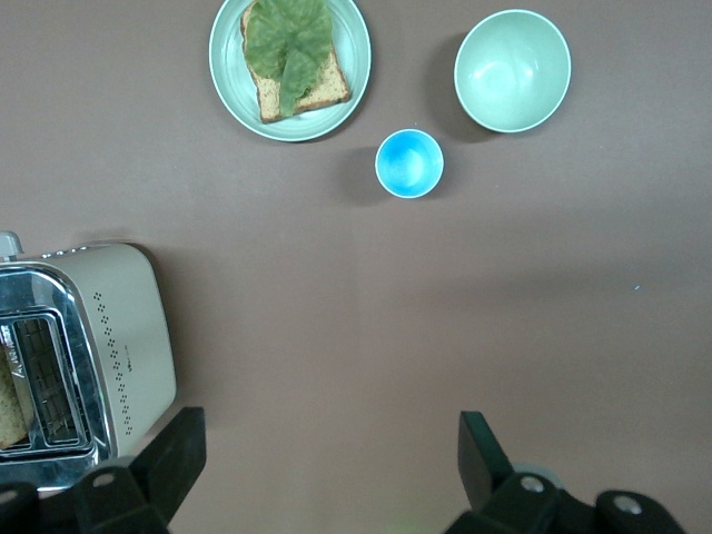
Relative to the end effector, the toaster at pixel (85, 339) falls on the left.
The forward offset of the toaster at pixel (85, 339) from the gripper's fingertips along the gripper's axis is 27 cm.
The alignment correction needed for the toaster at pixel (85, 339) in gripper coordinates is 27 cm to the left and 3 cm down.
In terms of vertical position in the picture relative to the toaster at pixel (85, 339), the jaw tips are further down.
